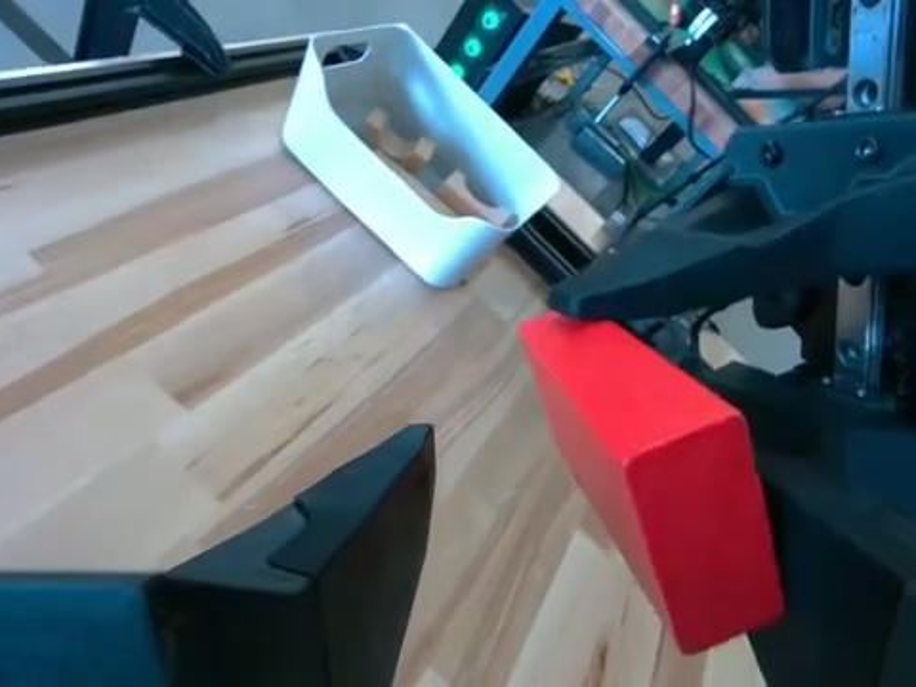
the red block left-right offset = 0.6 centimetres right
